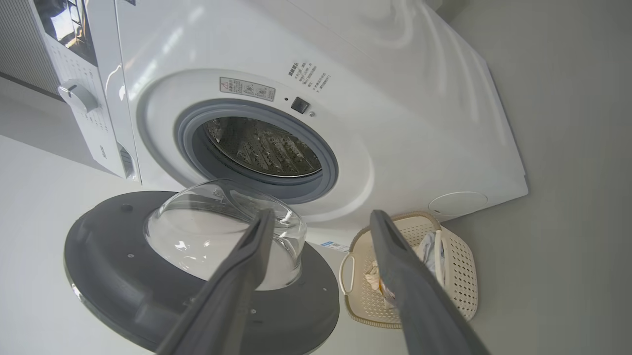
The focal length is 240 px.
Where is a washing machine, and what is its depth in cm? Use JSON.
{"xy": [321, 101], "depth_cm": 32.6}
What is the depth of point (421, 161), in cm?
39.8
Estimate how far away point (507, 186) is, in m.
0.424
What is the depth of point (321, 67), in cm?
28.5
